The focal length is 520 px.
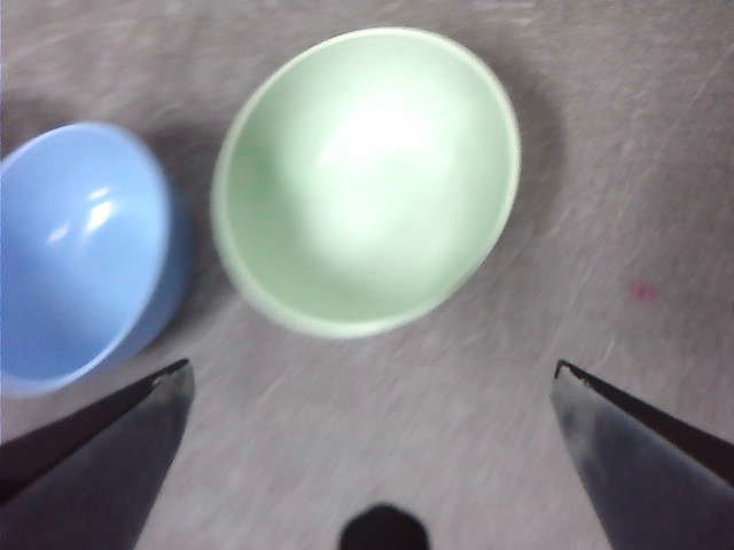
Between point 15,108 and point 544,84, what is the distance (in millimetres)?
363

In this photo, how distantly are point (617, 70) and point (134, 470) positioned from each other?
264 millimetres

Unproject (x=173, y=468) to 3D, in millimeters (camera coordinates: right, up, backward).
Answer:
(-109, -106, -281)

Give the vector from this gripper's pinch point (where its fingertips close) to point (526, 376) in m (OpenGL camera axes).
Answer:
(0.069, -0.022, -0.104)

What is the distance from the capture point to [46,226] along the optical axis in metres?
0.315

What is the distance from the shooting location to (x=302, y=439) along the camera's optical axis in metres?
0.263

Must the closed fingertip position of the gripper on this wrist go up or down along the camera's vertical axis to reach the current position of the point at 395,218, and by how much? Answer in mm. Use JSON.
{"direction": "up", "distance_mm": 55}

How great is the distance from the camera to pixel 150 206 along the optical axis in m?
0.312

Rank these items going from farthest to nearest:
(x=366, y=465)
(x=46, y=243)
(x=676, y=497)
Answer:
(x=46, y=243)
(x=366, y=465)
(x=676, y=497)

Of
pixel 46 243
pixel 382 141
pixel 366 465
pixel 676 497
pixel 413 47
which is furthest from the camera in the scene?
pixel 46 243

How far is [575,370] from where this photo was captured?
125 millimetres

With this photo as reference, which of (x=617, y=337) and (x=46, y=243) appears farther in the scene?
(x=46, y=243)

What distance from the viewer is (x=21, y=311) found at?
298 mm

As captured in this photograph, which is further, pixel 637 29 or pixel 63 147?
pixel 63 147

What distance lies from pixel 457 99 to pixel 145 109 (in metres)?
0.215

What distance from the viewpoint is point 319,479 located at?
0.842ft

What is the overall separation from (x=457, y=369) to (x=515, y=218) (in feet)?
0.261

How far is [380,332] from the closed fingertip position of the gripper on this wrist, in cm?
12.9

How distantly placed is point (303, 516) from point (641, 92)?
0.263m

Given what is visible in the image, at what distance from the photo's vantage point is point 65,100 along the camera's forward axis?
359 millimetres

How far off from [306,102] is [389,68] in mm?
44

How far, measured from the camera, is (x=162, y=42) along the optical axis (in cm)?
34.4

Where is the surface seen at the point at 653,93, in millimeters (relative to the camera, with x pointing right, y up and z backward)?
(132, 86, -247)

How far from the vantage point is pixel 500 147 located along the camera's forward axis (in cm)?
22.0

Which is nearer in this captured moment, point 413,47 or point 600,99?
point 413,47

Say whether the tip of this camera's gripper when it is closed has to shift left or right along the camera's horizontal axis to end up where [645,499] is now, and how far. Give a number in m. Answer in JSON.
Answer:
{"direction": "right", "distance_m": 0.050}

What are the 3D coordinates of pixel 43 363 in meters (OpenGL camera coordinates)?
(-0.176, -0.048, -0.275)
